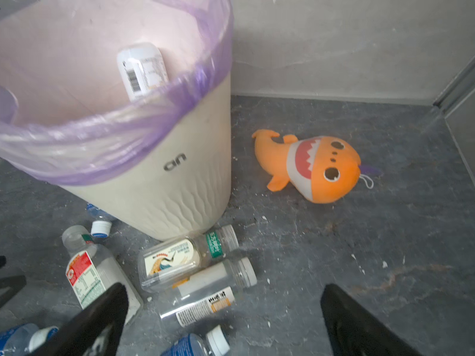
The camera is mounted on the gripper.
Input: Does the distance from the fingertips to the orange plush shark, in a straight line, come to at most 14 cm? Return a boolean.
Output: False
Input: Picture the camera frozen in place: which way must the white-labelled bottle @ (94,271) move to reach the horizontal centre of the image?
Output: Right
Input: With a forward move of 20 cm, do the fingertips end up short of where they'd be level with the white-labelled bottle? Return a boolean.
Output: False
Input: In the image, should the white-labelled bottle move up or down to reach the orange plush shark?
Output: Up
